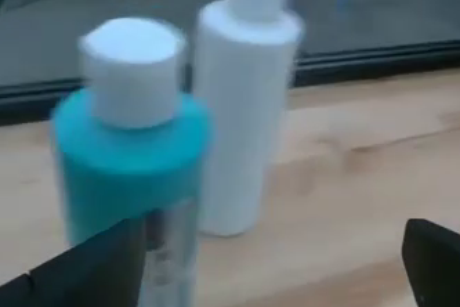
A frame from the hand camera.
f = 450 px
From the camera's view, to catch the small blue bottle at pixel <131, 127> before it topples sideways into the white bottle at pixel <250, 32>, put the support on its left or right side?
right

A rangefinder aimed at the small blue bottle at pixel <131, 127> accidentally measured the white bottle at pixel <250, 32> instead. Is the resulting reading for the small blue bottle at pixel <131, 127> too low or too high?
too high

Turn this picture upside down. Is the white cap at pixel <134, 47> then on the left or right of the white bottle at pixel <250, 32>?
right

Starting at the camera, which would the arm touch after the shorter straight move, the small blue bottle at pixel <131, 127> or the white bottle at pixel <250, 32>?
the small blue bottle

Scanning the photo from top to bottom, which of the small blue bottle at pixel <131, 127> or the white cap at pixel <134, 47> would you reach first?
the white cap

